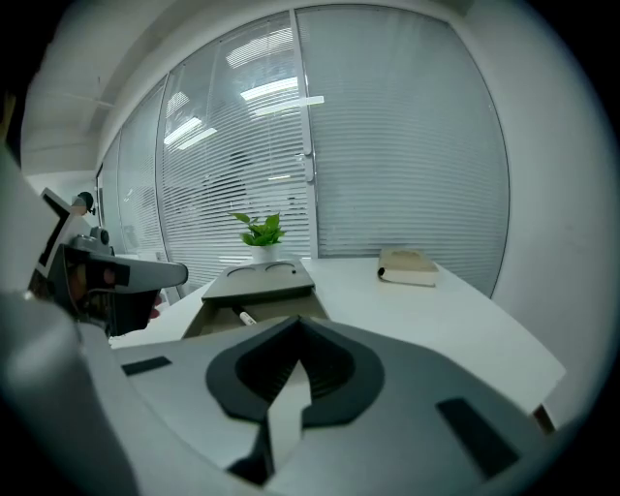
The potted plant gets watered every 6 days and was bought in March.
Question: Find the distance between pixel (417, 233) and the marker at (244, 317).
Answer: about 673 mm

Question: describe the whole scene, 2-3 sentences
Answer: A grey and black gripper fills the bottom of a fisheye view, facing a white table with a green potted plant, a grey box holding a pen-like object, and a thick tan book. Behind the table are glass panels with blinds that reflect ceiling lights. Another grey and black device sticks in from the left.

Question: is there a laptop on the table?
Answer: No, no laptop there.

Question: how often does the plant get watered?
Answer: Every 6 days

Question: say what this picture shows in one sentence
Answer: A fisheye view over a grey gripper, looking at a white table with a potted plant, a grey box and a tan book in front of glass panels with blinds.

